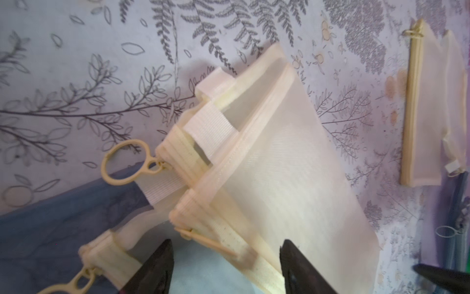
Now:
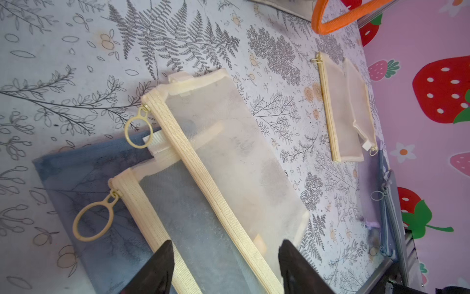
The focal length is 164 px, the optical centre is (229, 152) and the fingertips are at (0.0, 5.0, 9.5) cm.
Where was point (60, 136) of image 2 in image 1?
[6, 168]
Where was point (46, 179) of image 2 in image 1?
out of view
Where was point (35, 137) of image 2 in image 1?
out of view
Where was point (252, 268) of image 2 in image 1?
out of view
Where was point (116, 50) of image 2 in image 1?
[106, 3]
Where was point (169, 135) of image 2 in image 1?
[181, 171]
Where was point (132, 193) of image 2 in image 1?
[118, 269]
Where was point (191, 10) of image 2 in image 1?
out of view
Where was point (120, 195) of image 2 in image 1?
[97, 273]
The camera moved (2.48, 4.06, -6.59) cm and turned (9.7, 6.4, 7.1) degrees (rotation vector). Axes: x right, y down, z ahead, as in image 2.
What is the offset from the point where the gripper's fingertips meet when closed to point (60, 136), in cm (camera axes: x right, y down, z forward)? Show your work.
In image 1: (6, 168)
Lens distortion: small
With the camera's turn undone = (6, 168) rotated by (-9.7, -6.4, -7.1) degrees = (-64, 239)
Parallax in x = -64 − 60 = -124 px
Pixels from centre = -64 − 229 = -293 px
Depth = (focal length × move right − pixels from centre × move ahead) ÷ parallax = (164 × 2.48 − (-293) × (-6.59)) ÷ (-124) = (406.72 − 1930.87) ÷ (-124) = -1524.15 ÷ (-124) = 12.3 cm
Right of the camera = (x − centre x) × depth ÷ focal length = (60 − 229) × 12.3 ÷ 164 = -12.7 cm
Down from the camera = (y − centre y) × depth ÷ focal length = (136 − 152) × 12.3 ÷ 164 = -1.2 cm
Offset = (right, down, depth) − fingertips = (-12.7, -1.2, 12.3) − (0.0, 5.0, 9.5) = (-12.7, -6.2, 2.8) cm
Would the fingertips close on that exact spot? no
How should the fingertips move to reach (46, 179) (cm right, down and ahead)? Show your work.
In image 1: out of view, so can't triangulate
Depth ≈ 11.3 cm
Right of the camera ≈ -12.6 cm
Down from the camera ≈ 1.7 cm
Offset = (right, down, depth) − fingertips = (-12.6, 1.7, 11.3) − (0.0, 5.0, 9.5) = (-12.6, -3.3, 1.8) cm
Would the fingertips close on that exact spot? no
